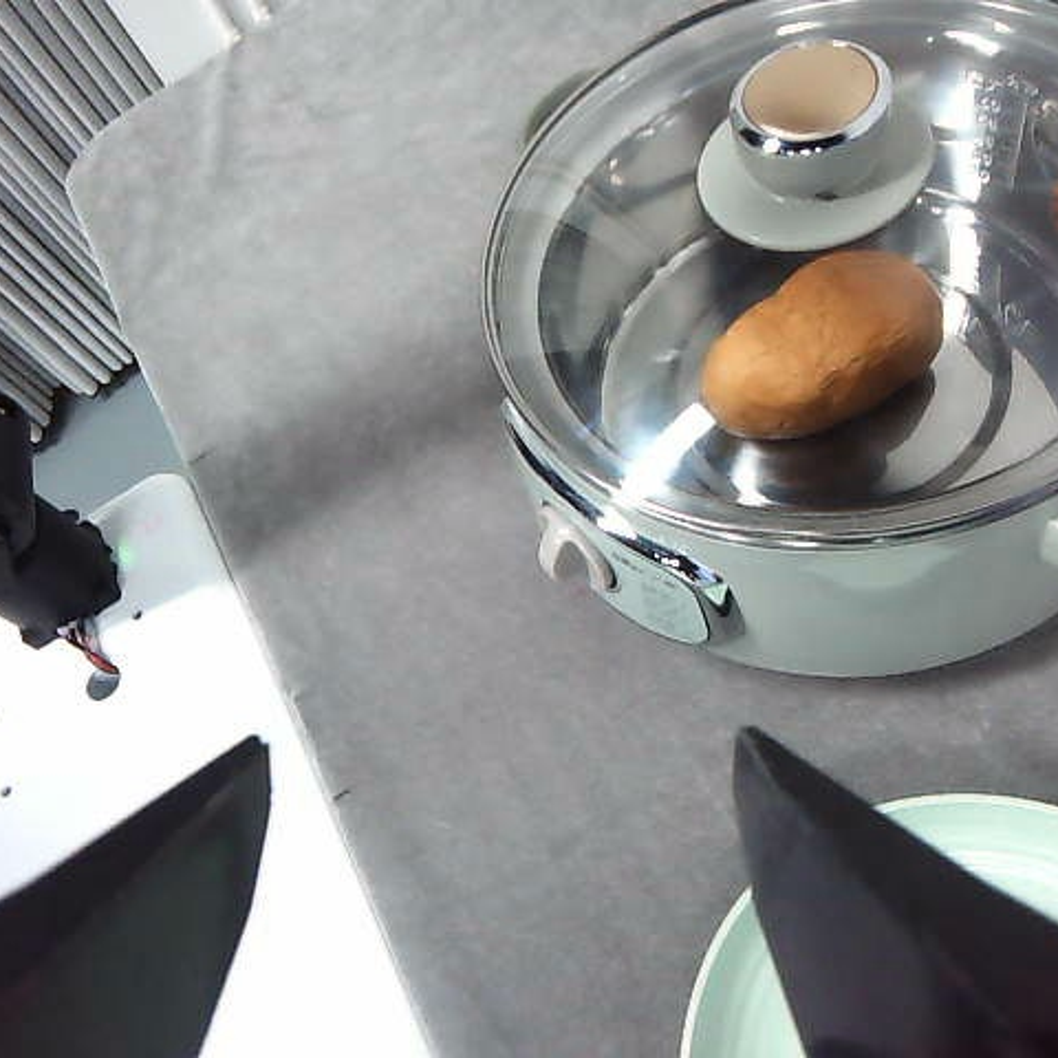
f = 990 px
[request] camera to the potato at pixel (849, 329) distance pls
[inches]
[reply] 14.2 inches
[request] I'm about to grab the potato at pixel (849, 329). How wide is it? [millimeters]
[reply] 57 millimeters
